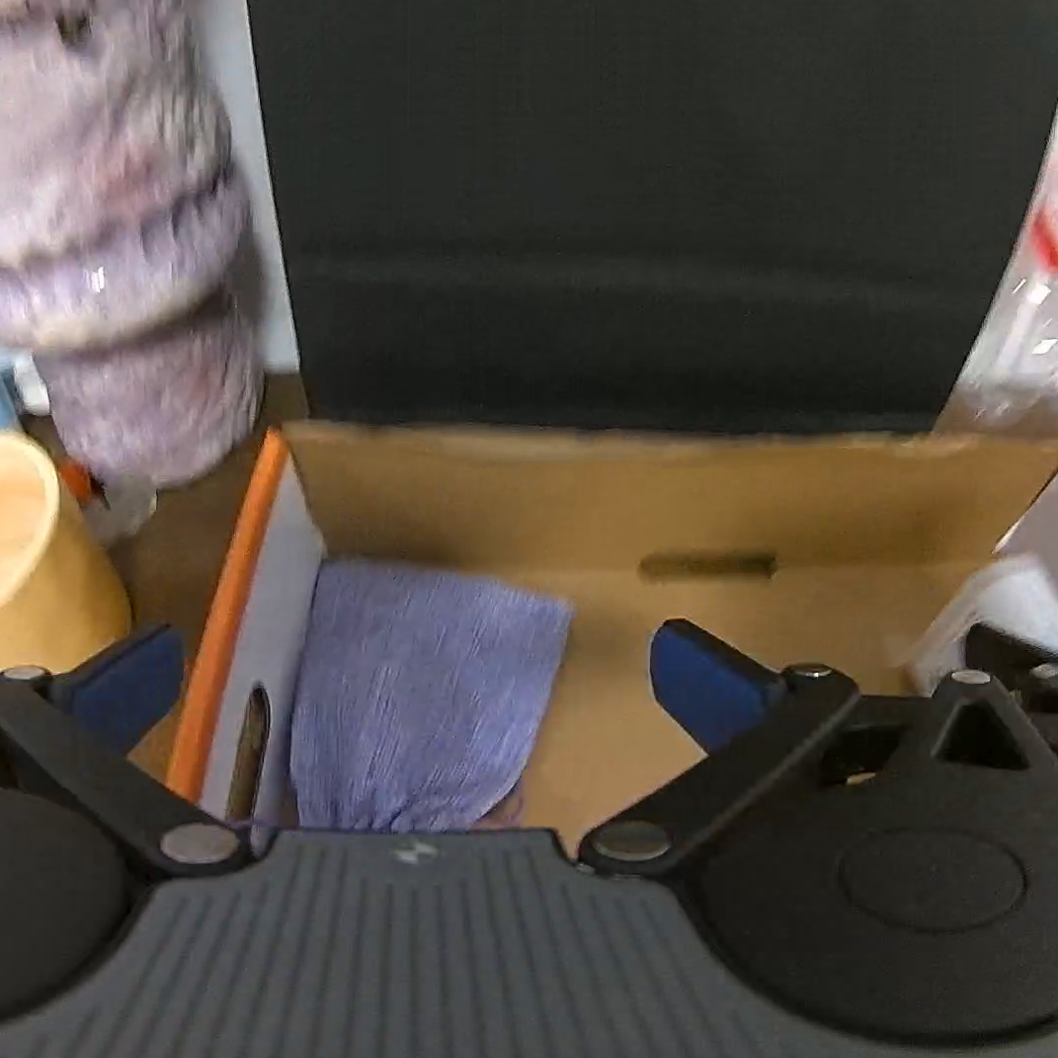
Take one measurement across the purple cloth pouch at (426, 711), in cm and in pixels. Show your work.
True size ~ 8.2 cm
Edge pixels: (297, 675), (535, 743)
Size in pixels = sqrt((535 - 297)**2 + (743 - 675)**2) = 248 px
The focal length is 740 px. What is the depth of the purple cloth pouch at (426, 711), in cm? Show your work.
Depth = focal length * true size / size in pixels = 740 * 8.2 / 248 = 24.5 cm
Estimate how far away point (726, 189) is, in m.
0.195
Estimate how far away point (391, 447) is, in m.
0.245
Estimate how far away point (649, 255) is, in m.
0.213
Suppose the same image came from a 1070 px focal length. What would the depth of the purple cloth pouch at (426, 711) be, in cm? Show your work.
Depth = focal length * true size / size in pixels = 1070 * 8.2 / 248 = 35.4 cm
